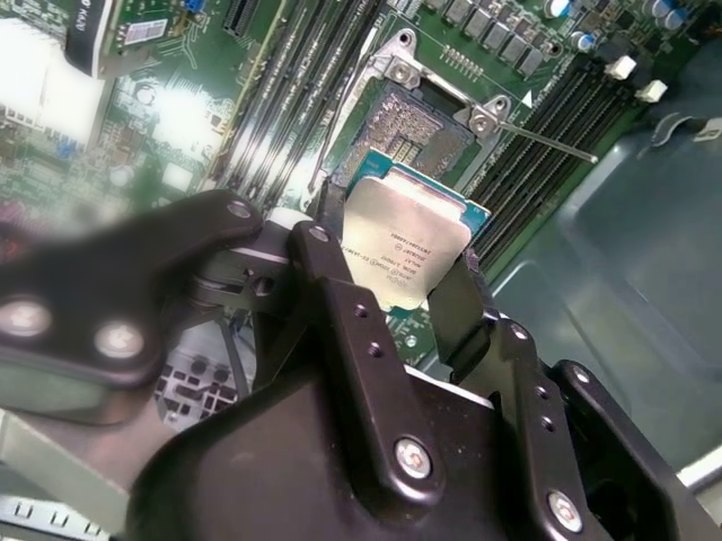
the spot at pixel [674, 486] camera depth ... 0.088 m
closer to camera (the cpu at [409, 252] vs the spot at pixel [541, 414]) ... the spot at pixel [541, 414]
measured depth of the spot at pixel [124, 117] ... 0.216 m
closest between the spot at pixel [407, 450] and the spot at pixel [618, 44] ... the spot at pixel [407, 450]
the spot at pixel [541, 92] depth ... 0.213 m
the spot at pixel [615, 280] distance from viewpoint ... 0.193 m
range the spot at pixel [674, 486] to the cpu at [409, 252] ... 0.091 m
